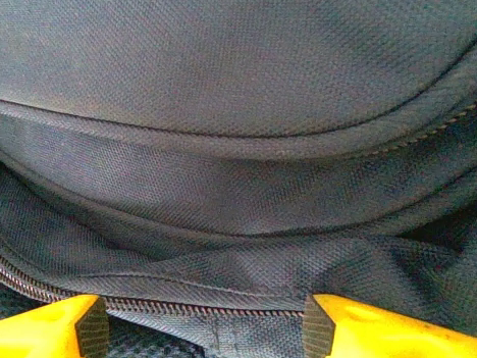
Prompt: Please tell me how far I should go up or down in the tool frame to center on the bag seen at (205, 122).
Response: 41 millimeters up

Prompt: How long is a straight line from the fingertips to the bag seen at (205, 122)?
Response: 45 millimeters

